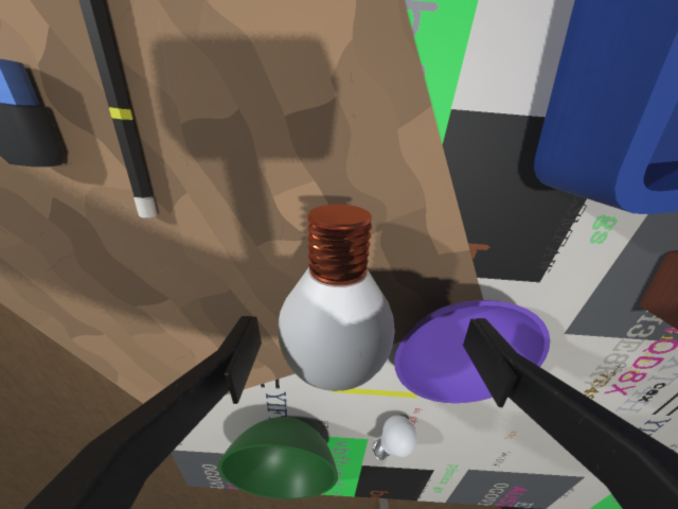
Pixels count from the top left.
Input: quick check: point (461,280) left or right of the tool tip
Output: right
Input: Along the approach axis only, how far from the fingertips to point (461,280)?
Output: 3.8 cm
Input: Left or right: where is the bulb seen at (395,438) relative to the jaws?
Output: right
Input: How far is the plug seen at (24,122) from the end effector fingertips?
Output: 16.2 cm
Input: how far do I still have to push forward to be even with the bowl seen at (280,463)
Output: 3.7 cm
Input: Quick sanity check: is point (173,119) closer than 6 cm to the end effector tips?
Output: nope
